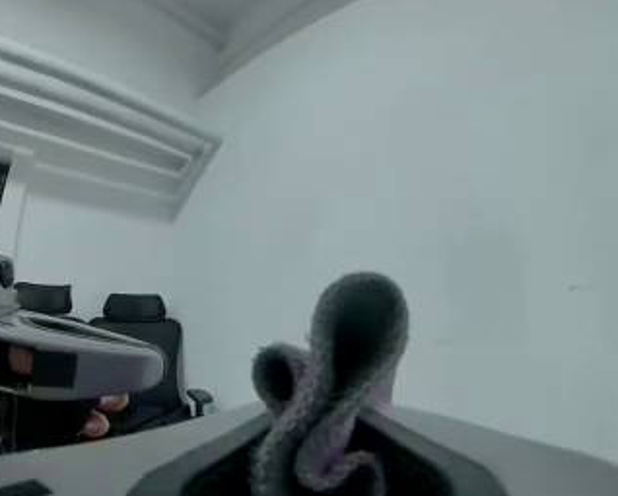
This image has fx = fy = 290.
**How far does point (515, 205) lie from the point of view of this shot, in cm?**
71.0 centimeters.

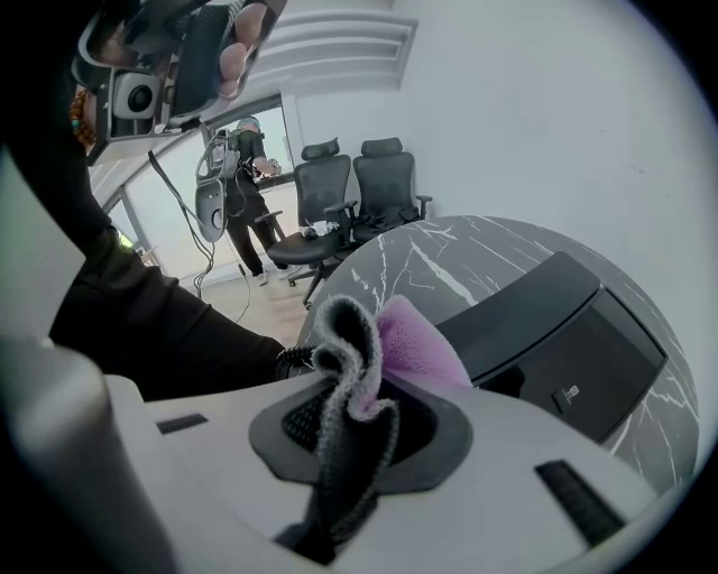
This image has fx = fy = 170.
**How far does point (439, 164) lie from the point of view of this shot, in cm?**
98.5 centimeters.

